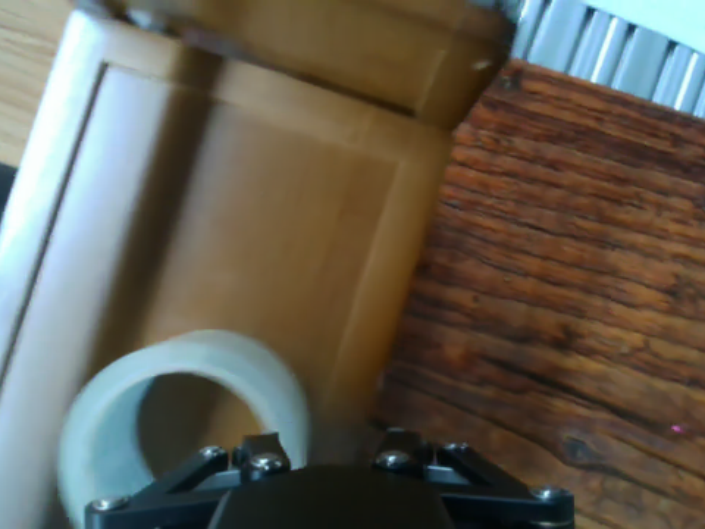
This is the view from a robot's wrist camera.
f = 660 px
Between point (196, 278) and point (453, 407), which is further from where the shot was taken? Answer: Point (453, 407).
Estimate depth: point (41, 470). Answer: 33.3 cm.
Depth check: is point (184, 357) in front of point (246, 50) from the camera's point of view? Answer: Yep.
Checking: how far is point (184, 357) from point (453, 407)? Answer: 37.6 cm.
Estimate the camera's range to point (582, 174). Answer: 60.4 cm.
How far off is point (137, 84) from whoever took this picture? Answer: 33.0 cm.
